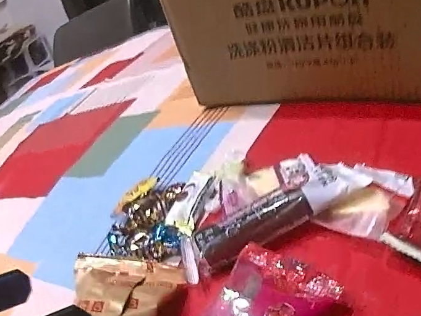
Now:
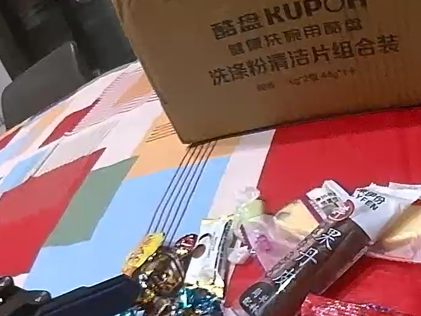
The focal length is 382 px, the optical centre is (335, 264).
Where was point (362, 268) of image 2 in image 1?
[305, 232]
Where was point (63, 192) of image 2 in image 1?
[90, 132]
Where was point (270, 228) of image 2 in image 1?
[242, 186]
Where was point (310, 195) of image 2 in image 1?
[282, 164]
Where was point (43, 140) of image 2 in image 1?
[84, 83]
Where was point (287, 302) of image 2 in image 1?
[227, 245]
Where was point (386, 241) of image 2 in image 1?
[332, 213]
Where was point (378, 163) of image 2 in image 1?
[355, 146]
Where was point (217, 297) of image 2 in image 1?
[185, 235]
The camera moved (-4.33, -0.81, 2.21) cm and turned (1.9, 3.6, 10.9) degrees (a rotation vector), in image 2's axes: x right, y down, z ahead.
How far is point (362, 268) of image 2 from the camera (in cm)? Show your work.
Match in image 1: (305, 232)
Lens distortion: small
Without the rotation = (305, 232) rotated by (-1.9, -3.6, -10.9) degrees = (277, 253)
Parallax in x = 277 - 362 = -85 px
Pixels from centre = 277 - 335 = -58 px
Depth = (focal length * move right - pixels from centre * move ahead) / parallax = (382 * (-4.33) - (-58) * 2.21) / (-85) = (-1654.06 - (-128.18)) / (-85) = -1525.88 / (-85) = 18.0 cm
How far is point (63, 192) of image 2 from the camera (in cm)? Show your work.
Match in image 1: (90, 132)
Lens distortion: too large to triangulate
Estimated depth ~ 32.1 cm
